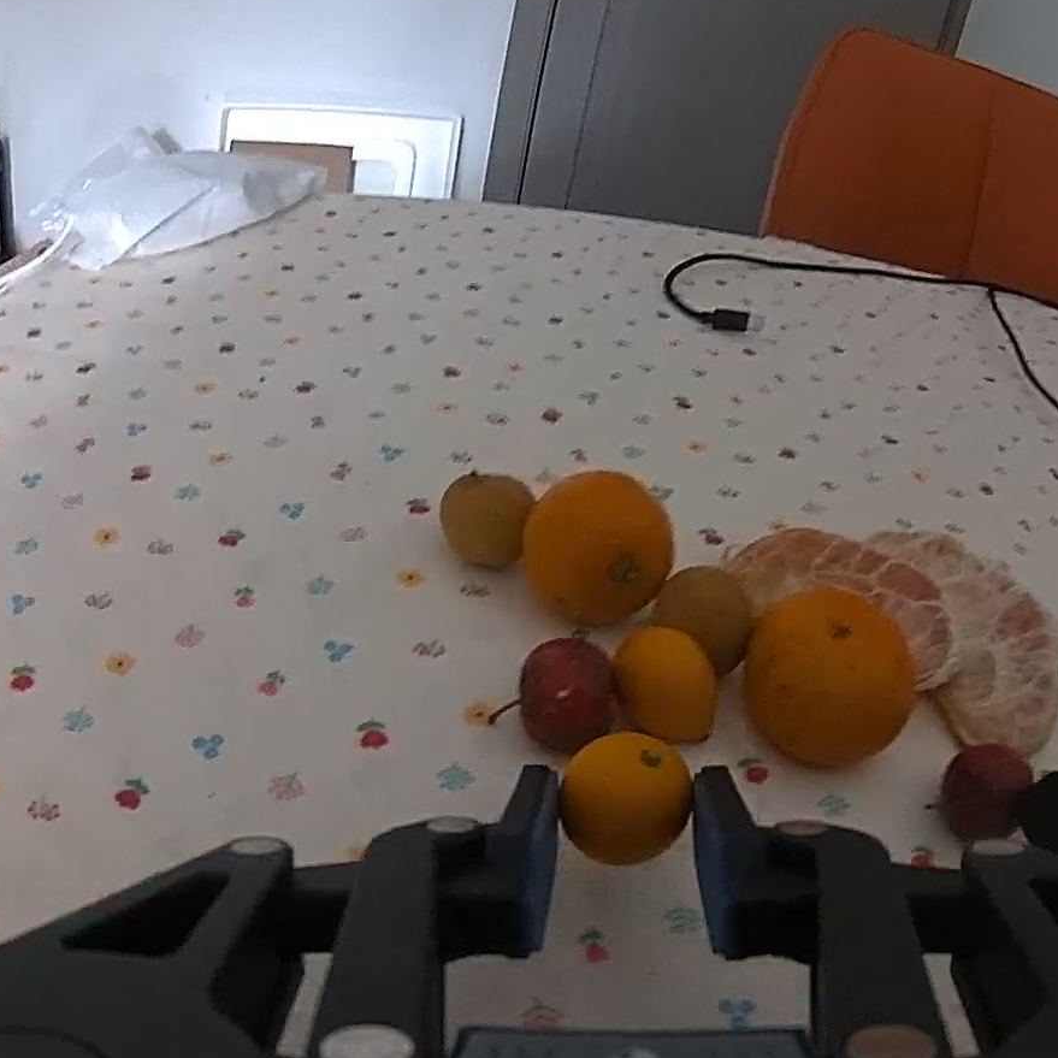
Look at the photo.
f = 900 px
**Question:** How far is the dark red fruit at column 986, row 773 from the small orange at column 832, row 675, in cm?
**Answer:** 4.7 cm

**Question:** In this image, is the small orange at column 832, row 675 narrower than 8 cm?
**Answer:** yes

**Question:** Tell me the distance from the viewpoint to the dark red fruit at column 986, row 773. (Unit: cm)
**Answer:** 20.1 cm

